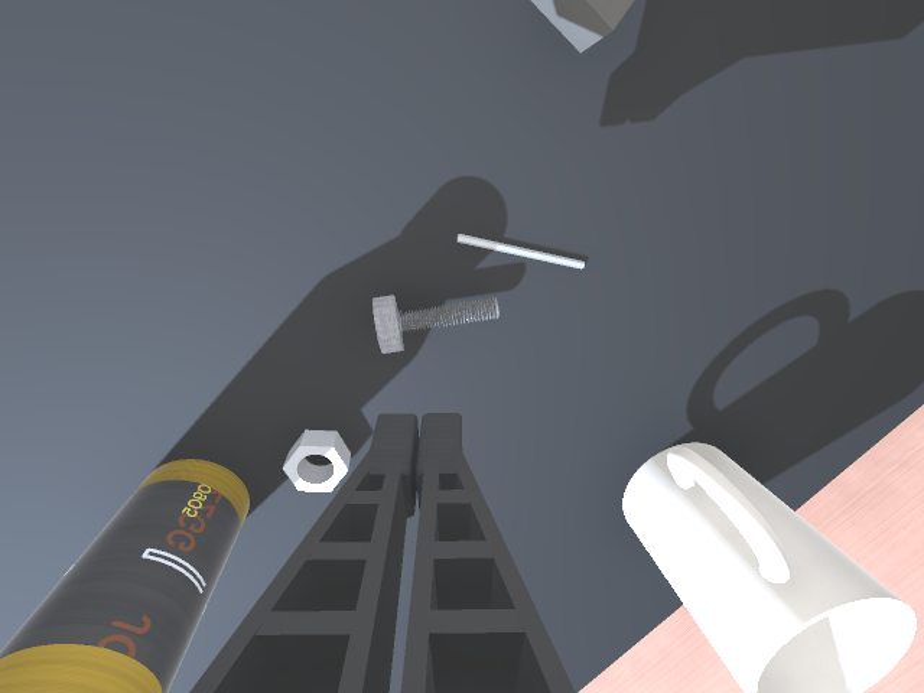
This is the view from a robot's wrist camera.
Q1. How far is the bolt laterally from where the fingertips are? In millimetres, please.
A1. 4 right

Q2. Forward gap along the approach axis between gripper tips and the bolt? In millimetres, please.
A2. 79

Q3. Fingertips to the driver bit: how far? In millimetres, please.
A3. 108

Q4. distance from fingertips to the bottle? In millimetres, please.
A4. 121

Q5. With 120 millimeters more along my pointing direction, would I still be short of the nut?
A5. no

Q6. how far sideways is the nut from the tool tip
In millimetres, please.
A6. 63 left

